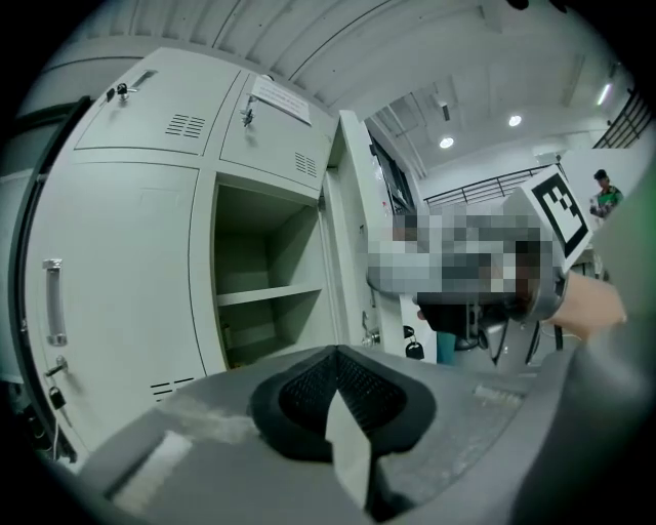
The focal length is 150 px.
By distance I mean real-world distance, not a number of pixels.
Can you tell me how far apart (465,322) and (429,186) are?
678.1 centimetres

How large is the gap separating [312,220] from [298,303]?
264 millimetres

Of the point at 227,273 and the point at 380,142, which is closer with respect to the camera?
the point at 227,273

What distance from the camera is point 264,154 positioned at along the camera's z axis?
280mm

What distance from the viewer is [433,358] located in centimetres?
78.2

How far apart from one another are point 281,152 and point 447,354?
1672 millimetres

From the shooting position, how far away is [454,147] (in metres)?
3.736

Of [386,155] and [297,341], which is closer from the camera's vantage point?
[297,341]

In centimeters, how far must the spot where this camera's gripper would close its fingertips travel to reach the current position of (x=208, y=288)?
19.6

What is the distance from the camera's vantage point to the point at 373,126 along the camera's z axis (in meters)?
3.012

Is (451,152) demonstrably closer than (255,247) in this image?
No

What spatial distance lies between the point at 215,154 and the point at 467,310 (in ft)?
1.410

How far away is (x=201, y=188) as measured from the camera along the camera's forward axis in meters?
0.188

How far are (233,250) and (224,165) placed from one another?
1.343 ft

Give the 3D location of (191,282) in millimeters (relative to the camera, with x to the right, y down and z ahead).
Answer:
(-190, 23, 168)

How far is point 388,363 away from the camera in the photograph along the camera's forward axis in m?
0.074

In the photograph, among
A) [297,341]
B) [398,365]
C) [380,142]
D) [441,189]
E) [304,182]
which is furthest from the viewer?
[441,189]

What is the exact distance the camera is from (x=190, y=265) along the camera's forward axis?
0.559 feet

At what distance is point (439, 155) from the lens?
4.239m

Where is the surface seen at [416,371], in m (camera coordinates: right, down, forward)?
(0.041, 0.051, 0.060)

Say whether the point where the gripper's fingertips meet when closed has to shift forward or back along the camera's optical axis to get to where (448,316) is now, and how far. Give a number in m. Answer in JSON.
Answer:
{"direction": "forward", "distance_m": 0.024}

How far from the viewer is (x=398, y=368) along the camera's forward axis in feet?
0.216

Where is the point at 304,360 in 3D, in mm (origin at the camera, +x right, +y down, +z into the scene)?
(-15, 54, 80)

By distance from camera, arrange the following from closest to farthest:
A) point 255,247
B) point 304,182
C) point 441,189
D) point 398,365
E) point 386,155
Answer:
point 398,365 → point 304,182 → point 255,247 → point 386,155 → point 441,189

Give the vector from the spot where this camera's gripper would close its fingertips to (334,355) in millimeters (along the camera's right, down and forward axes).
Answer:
(-5, 7, -14)

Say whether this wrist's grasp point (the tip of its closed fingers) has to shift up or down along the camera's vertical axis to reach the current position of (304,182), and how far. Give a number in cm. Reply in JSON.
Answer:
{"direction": "up", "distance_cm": 26.1}

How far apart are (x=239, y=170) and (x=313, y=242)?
0.257 meters
